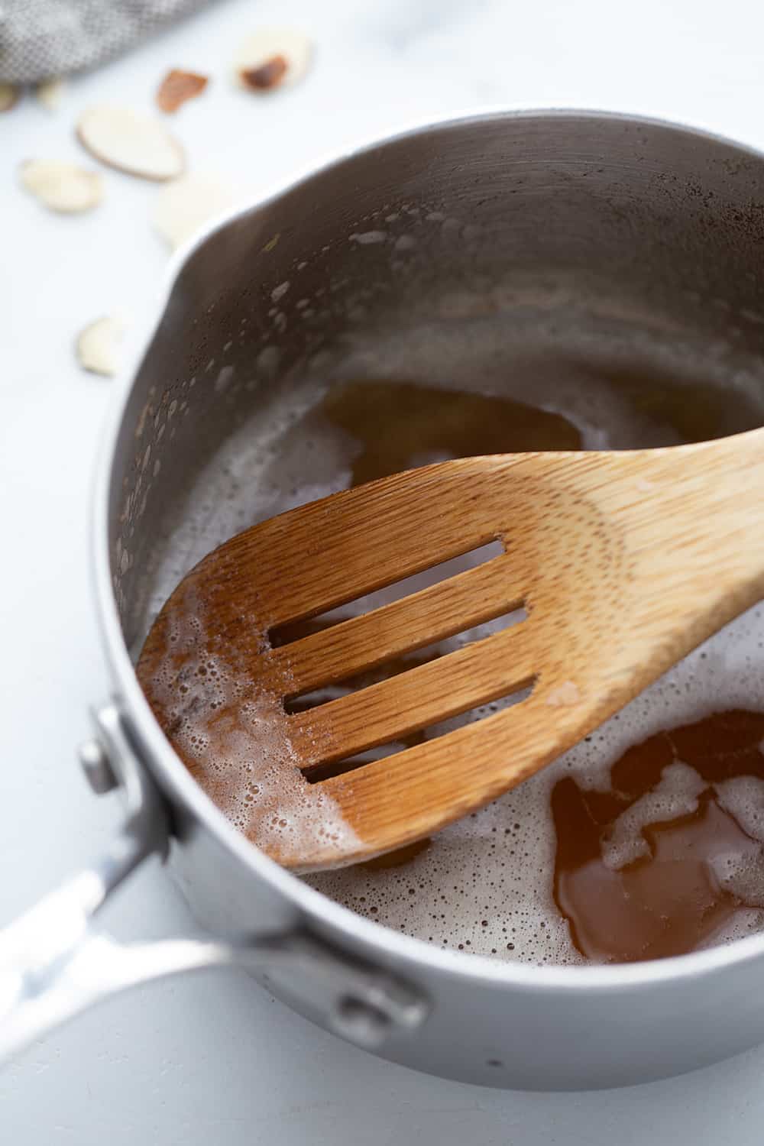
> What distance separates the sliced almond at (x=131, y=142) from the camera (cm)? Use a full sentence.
The sliced almond at (x=131, y=142) sits 31.8 cm from the camera.
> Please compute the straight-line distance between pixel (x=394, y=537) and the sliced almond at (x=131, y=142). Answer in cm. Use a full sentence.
The real-world distance between pixel (x=394, y=537) and the sliced almond at (x=131, y=142) is approximately 9.2 cm.
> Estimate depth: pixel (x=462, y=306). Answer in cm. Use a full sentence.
From the viewpoint of this photo, pixel (x=462, y=306) is 32.9 cm away.
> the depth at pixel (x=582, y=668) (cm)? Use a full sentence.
In camera coordinates, pixel (x=582, y=668) has a depth of 26.3 cm.
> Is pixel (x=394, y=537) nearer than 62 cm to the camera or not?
yes
